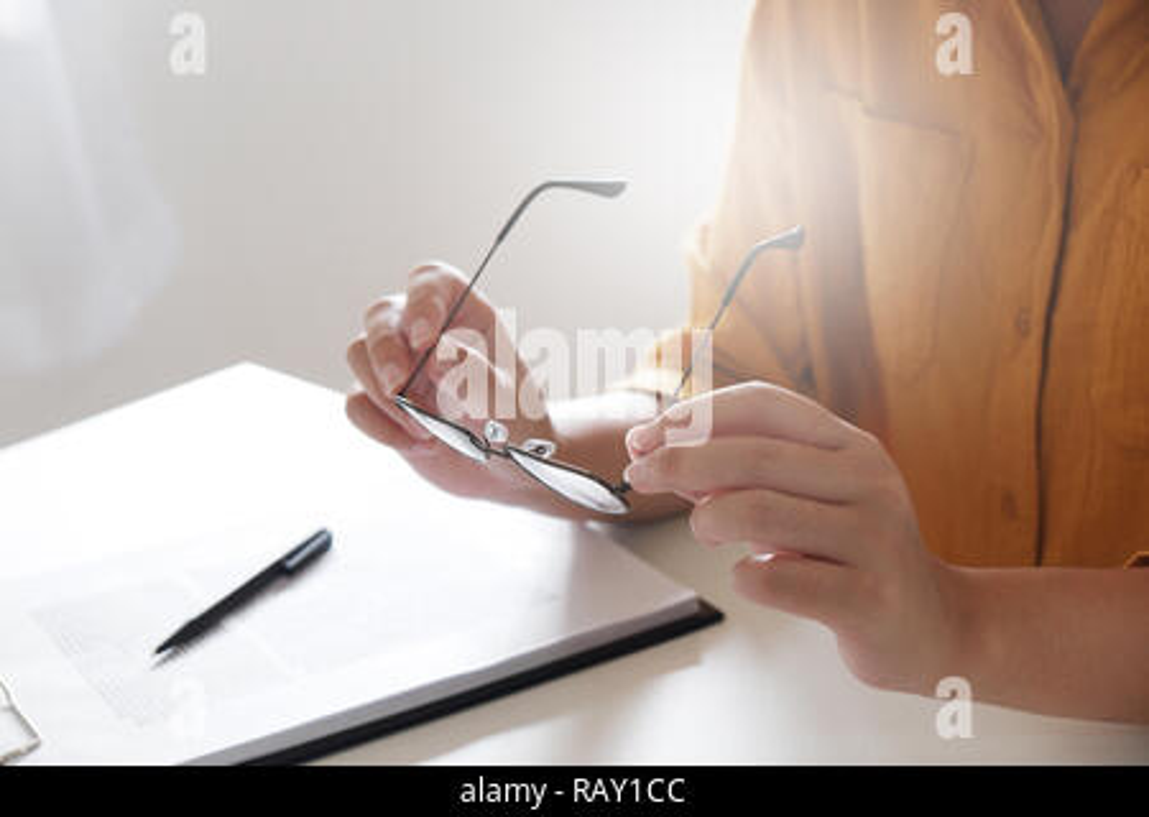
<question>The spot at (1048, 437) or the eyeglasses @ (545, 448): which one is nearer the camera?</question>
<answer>the eyeglasses @ (545, 448)</answer>
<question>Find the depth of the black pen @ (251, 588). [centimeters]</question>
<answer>85.2 centimeters from the camera.</answer>
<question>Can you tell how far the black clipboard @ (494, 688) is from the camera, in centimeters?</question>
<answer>Depth: 79.5 centimeters.</answer>
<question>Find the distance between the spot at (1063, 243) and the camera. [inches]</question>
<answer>Roughly 35.3 inches.</answer>
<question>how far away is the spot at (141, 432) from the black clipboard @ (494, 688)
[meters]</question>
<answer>Somewhere around 0.380 meters.</answer>
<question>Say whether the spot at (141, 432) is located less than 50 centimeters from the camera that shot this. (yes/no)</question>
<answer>No.</answer>
